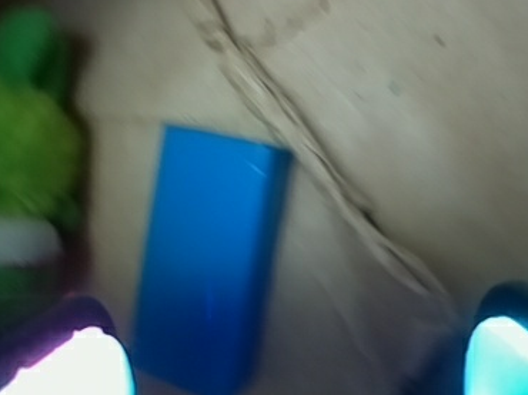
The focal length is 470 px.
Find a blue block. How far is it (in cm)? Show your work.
Position in the image: (221, 184)
Opposite edges: (185, 390), (229, 137)
Span in pixels = √((229 − 185)² + (390 − 137)²) = 257 px
Actual span ≈ 6.5 cm
Depth = focal length × actual span ÷ span in pixels = 470 × 6.5 ÷ 257 = 11.9 cm
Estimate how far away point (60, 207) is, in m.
0.128
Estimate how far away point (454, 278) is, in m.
0.119
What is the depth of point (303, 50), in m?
0.129
